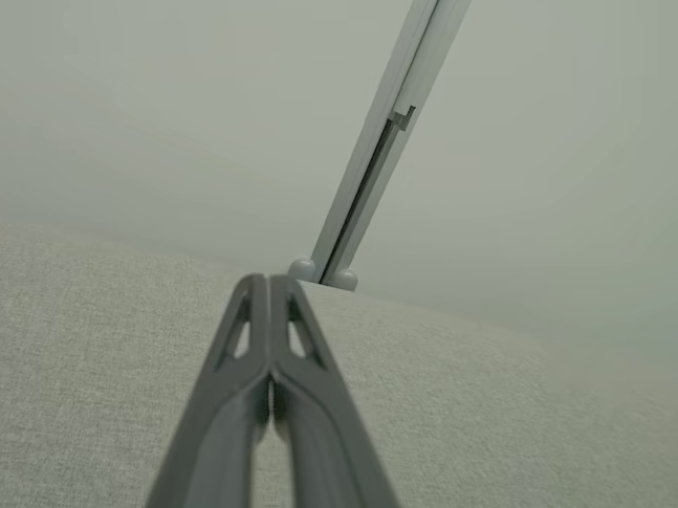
Along the camera's viewing axis, point column 165, row 278 is 36 cm out.
The Euclidean distance from point column 445, row 424 to point column 39, row 234 measures 31 cm.
Point column 563, row 159 sits 78 cm from the camera.
The image puts point column 489, row 338 at a depth of 47 cm.
Seen from the camera, point column 677, row 461 lies at a depth of 39 cm.
In this image, the depth of point column 39, row 234 is roughly 35 cm.
Between point column 543, row 170 and point column 445, row 424, the one that comes first in depth is point column 445, row 424.
